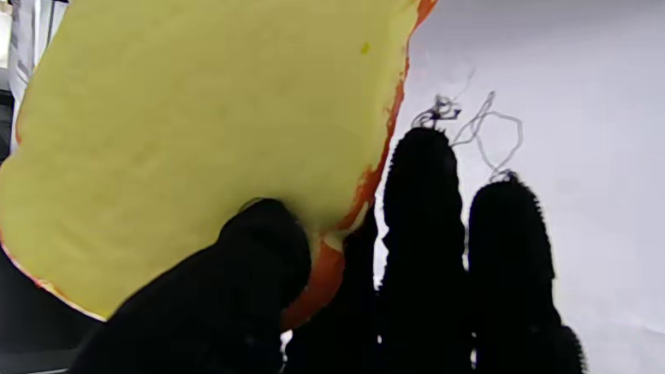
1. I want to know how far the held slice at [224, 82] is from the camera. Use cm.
11.1 cm
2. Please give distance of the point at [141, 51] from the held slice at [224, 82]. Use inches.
0.9 in
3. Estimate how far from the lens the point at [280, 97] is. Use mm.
110 mm
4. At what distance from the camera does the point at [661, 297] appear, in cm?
47.0 cm
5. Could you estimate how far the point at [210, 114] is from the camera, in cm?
11.1 cm
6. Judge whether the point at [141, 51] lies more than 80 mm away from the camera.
yes
